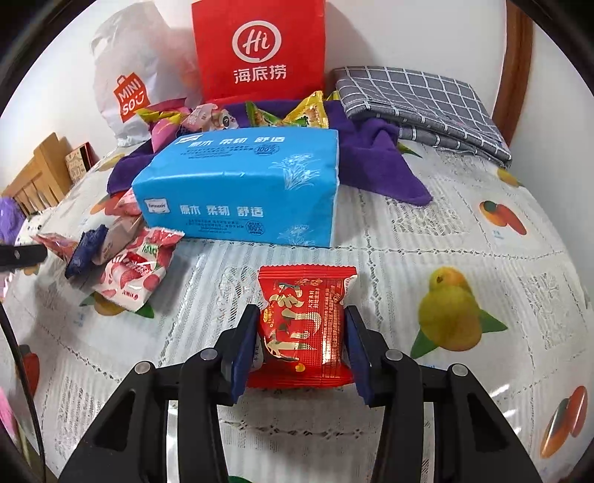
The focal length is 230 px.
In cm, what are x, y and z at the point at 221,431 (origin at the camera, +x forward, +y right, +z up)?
(8.3, -4.0, -8.9)

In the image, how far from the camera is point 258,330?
10.4cm

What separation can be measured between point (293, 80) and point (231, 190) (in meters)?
0.31

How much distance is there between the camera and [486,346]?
0.10 m

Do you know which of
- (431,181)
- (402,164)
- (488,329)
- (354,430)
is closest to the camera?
(354,430)

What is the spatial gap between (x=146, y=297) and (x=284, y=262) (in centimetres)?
9.5

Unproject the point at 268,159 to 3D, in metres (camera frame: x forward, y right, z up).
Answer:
(0.131, -0.020, 0.057)

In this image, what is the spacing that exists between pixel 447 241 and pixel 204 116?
307mm

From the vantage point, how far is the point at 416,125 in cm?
27.1

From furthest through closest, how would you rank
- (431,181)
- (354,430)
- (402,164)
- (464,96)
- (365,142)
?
(464,96) > (365,142) > (431,181) > (402,164) > (354,430)

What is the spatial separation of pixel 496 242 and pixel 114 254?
0.36 metres

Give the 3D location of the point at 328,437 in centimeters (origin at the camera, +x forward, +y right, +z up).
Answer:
(8.3, 1.3, -8.8)

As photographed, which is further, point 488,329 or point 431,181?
point 431,181

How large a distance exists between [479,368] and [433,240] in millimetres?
107

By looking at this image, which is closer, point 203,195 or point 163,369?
point 163,369

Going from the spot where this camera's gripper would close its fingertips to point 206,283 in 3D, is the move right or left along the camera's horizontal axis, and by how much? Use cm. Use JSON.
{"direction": "left", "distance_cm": 6.5}

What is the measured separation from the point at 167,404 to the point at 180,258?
0.12 m

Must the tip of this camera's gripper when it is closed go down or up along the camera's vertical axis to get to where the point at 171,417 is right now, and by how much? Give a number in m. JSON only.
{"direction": "down", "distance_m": 0.052}

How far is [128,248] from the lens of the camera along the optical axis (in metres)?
0.15

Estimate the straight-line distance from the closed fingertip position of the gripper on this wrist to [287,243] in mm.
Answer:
55

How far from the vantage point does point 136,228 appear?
169mm

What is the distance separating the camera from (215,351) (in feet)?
0.25

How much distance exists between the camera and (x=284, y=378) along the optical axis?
3.65 inches

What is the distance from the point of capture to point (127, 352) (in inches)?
4.12

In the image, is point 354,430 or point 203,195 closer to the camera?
point 354,430

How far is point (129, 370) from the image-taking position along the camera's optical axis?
0.10 metres

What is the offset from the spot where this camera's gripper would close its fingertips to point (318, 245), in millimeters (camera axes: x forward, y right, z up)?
(29, 10, 42)
